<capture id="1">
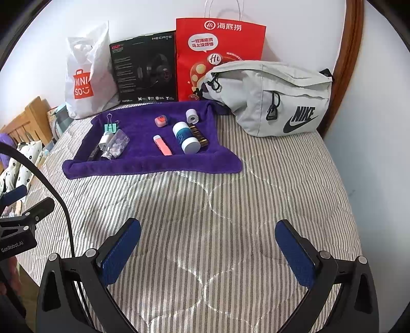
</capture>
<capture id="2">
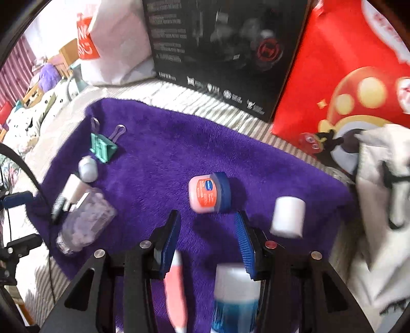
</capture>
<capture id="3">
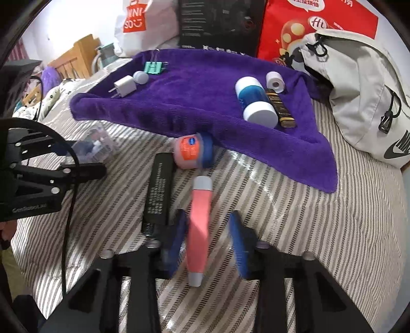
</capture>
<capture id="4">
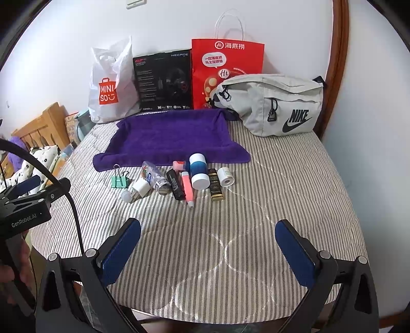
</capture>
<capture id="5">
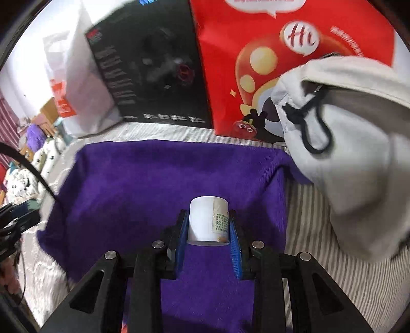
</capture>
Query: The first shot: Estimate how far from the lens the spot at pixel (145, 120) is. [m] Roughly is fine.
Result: 0.39 m
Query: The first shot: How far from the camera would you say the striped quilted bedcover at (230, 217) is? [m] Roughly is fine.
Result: 0.25 m
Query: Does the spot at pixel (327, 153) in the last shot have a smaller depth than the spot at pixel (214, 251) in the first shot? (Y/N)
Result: Y
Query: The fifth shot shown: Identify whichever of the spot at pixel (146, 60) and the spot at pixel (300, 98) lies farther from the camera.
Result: the spot at pixel (146, 60)
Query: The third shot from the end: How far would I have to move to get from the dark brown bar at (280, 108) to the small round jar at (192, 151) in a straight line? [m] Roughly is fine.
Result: 0.13 m
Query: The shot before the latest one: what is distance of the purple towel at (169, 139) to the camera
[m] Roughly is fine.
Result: 0.43 m
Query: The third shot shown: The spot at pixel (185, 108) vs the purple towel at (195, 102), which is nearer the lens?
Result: the spot at pixel (185, 108)
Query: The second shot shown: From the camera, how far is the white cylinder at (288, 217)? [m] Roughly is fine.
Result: 0.11 m
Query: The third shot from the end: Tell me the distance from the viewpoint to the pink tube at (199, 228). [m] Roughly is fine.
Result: 0.11 m
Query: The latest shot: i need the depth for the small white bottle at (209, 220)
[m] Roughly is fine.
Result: 0.10 m
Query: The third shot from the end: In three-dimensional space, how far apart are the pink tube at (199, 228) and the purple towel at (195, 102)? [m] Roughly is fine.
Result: 0.16 m
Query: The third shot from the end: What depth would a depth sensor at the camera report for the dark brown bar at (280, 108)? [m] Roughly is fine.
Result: 0.18 m
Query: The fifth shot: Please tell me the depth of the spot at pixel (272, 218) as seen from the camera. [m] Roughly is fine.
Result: 0.13 m
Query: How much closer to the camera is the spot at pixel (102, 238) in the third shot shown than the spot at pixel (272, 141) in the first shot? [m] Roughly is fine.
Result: 0.26 m
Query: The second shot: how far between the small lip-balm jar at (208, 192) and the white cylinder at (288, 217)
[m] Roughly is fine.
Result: 0.07 m
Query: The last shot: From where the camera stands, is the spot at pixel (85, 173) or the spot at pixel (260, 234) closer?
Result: the spot at pixel (260, 234)
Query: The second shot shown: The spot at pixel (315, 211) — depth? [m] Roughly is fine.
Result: 0.12 m
